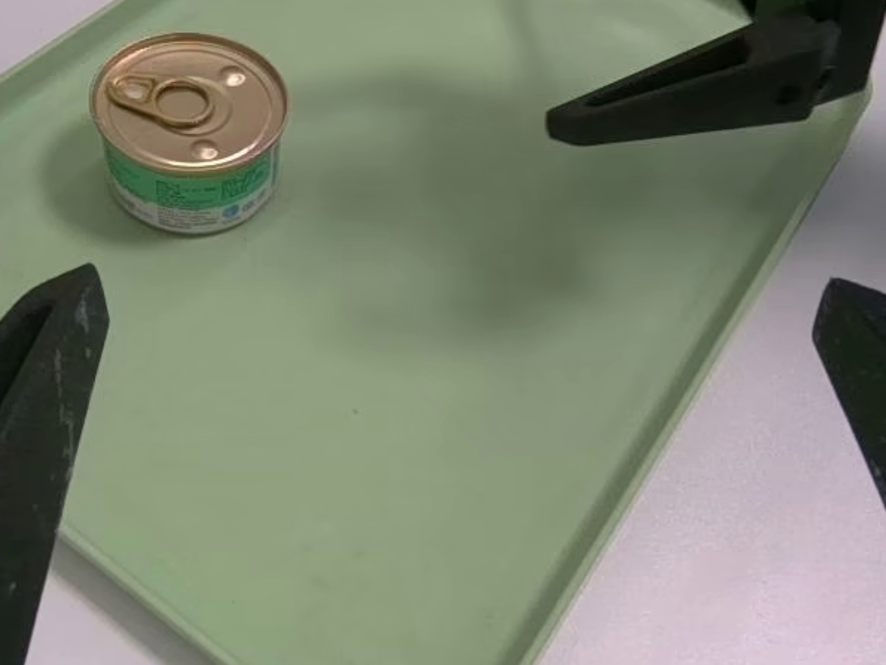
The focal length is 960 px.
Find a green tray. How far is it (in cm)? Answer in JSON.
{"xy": [406, 360], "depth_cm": 32.3}
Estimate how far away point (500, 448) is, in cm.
31.0
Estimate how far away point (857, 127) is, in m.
0.419
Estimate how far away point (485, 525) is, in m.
0.295
